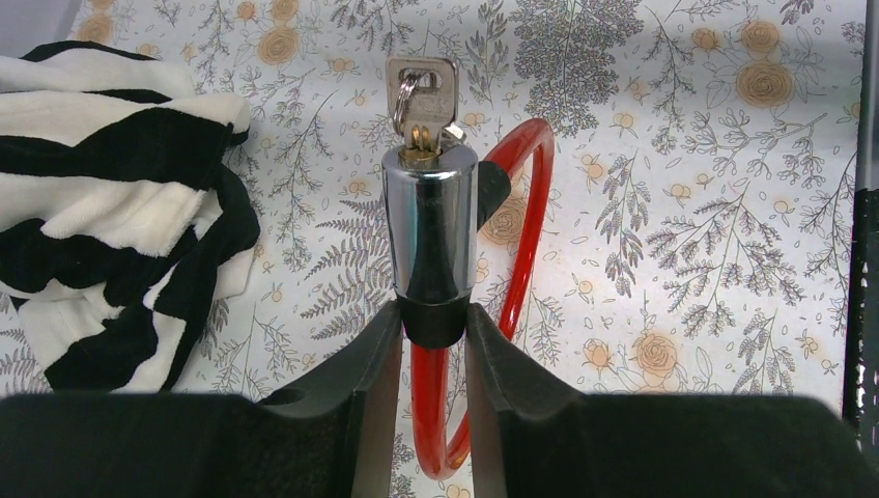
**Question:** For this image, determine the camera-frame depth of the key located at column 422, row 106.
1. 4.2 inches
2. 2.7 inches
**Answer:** 1

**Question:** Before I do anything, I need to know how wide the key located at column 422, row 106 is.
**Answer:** 0.6 inches

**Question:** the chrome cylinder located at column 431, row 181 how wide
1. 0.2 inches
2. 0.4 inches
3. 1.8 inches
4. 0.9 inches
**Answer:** 4

